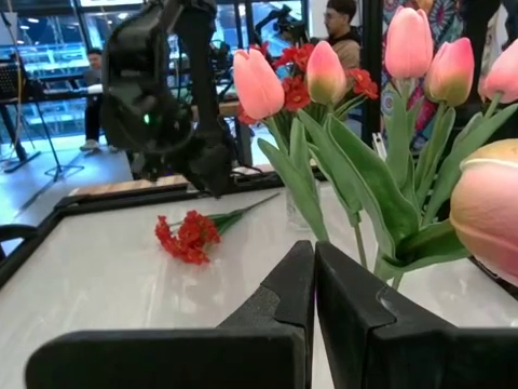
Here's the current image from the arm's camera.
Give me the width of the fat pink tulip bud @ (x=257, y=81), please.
Around 1.1 inches.
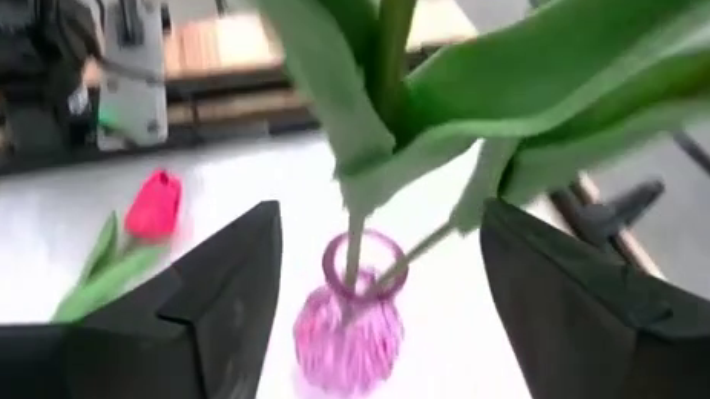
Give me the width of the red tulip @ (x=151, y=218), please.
Around 1.2 inches.
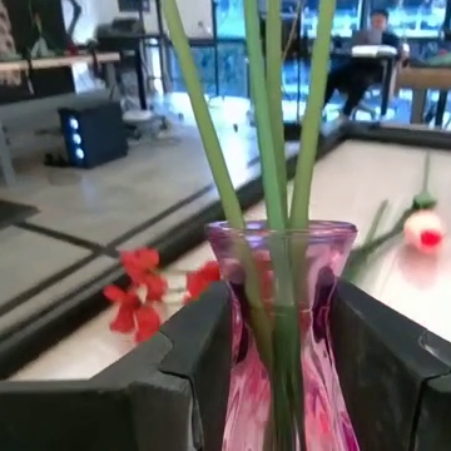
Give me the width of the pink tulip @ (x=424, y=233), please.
Around 1.2 inches.
